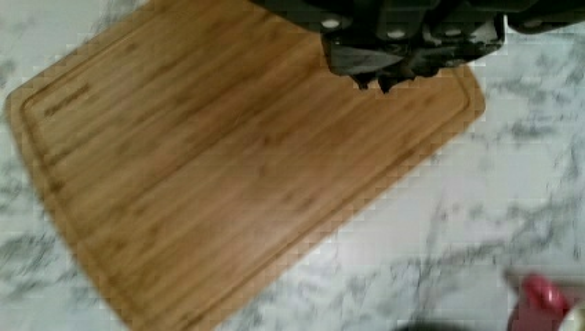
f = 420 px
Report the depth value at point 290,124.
Point 290,124 sits 0.421 m from the camera.
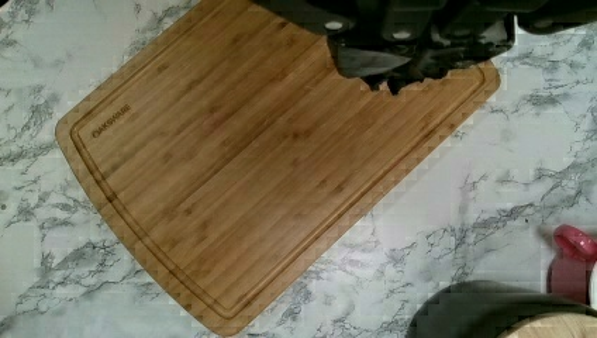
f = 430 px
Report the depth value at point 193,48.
Point 193,48 sits 0.475 m from the camera.
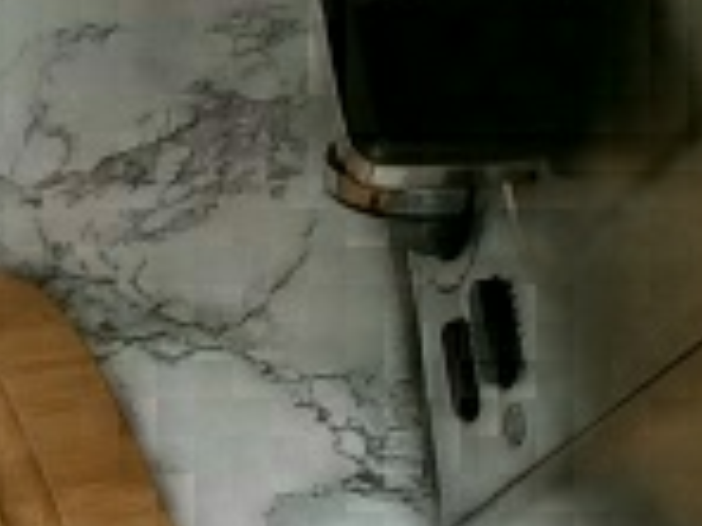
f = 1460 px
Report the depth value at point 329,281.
Point 329,281 sits 0.280 m from the camera.
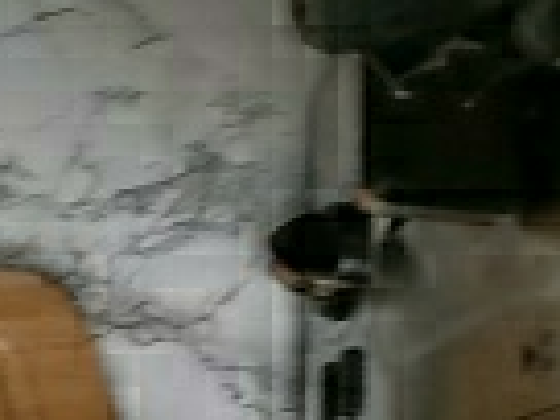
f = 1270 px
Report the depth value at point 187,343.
Point 187,343 sits 0.338 m from the camera.
